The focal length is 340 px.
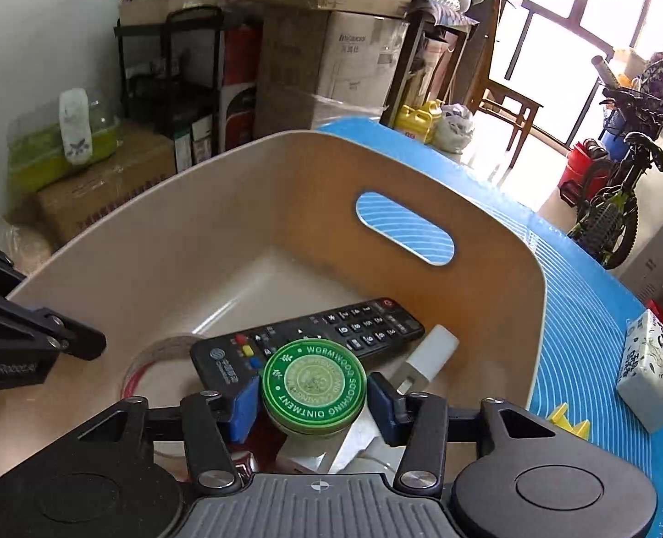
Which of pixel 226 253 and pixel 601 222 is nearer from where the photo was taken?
pixel 226 253

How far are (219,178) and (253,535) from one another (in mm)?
194

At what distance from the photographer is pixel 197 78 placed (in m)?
0.926

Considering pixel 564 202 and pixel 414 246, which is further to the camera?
pixel 564 202

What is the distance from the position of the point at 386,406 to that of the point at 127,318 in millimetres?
163

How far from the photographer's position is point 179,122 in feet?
2.939

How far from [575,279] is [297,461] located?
436 millimetres

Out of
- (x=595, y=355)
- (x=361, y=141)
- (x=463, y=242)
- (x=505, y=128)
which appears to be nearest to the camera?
(x=463, y=242)

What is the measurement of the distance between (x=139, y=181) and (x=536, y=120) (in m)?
3.047

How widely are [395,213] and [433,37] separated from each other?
1.343m

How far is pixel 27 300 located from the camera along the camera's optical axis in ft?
0.361

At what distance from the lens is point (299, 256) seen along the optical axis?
0.975 ft

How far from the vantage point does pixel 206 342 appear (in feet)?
0.620

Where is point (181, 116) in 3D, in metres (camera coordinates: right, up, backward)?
(-0.440, 0.470, -0.890)

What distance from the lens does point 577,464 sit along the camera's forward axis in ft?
0.161

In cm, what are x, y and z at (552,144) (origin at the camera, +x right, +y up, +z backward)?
(189.8, 112.3, -238.6)

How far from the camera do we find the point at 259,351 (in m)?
0.193

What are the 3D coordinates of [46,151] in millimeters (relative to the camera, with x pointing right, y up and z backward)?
(-706, 322, -606)

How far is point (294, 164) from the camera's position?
24.3 cm

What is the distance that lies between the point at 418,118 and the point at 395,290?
1328 millimetres

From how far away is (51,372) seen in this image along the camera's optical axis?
0.438 ft

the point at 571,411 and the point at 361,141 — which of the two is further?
the point at 361,141

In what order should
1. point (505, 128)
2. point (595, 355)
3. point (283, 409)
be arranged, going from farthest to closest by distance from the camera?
point (505, 128) → point (595, 355) → point (283, 409)
